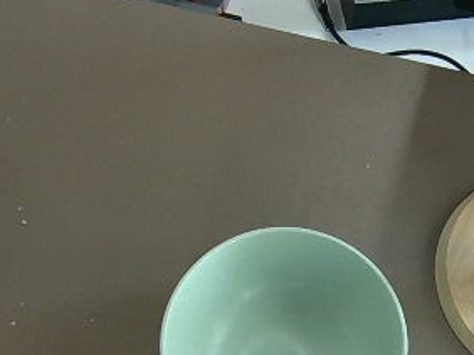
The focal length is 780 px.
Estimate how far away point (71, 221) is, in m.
0.501
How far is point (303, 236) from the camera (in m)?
0.449
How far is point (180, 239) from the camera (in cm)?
50.3
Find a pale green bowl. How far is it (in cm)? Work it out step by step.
Position in the image: (283, 342)
Edge pixels: (160, 345), (407, 345)
Size in the image = 407 - 160 = 247 px
Physical size ≈ 13.4 cm
Depth = focal length * physical size / size in the image = 780 * 13.4 / 247 = 42.3 cm
